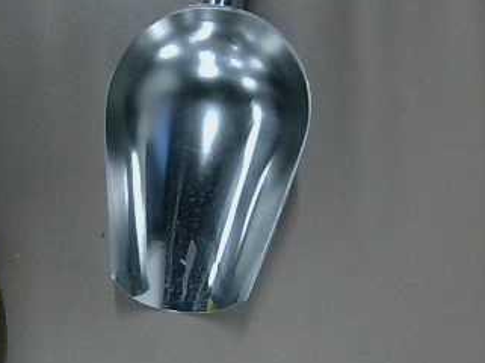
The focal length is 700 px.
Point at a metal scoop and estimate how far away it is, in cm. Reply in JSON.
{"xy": [207, 106], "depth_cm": 33.5}
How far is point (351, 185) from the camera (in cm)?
37.4
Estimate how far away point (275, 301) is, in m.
0.374
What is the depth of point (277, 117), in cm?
33.5
